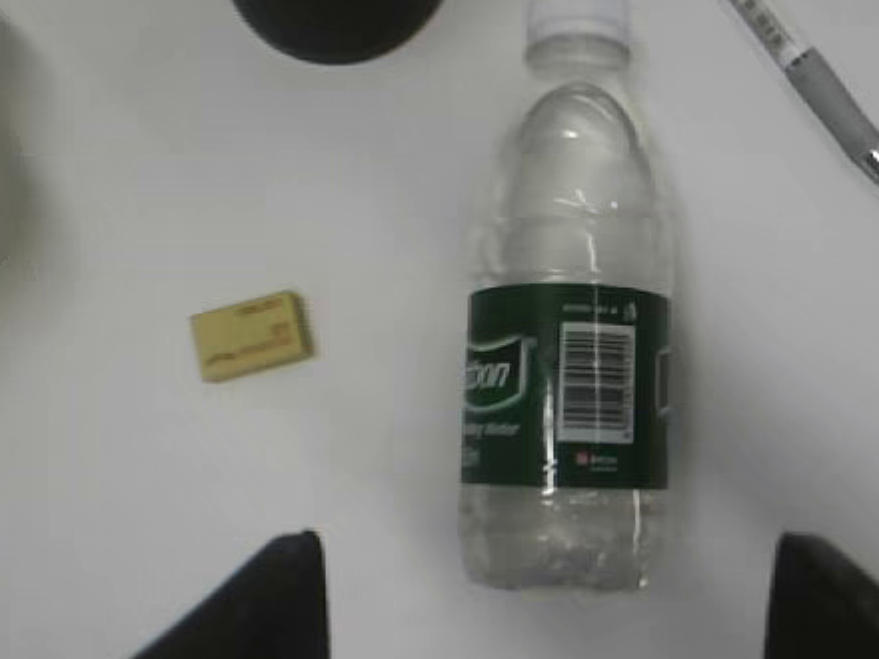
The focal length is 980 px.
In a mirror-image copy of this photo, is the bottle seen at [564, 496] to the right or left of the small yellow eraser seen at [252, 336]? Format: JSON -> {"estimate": "left"}
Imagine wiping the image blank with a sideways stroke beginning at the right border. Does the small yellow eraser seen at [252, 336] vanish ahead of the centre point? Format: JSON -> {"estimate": "no"}
